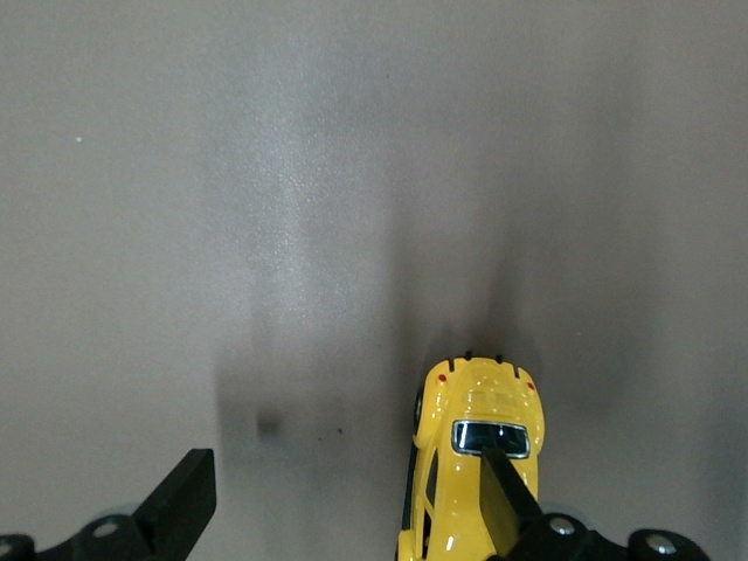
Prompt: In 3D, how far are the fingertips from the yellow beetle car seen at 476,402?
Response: It measures 2.0 inches.

